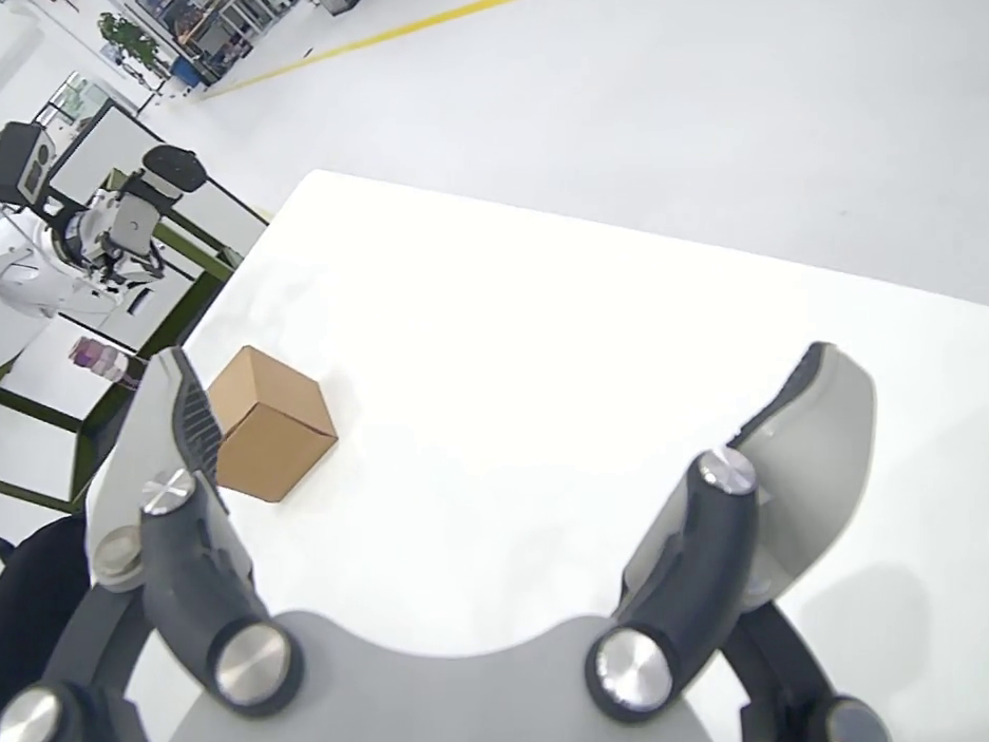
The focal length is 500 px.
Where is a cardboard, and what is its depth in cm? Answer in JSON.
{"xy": [271, 411], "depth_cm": 38.4}
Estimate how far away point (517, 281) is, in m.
0.39
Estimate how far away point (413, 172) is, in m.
1.69
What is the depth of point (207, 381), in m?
0.62
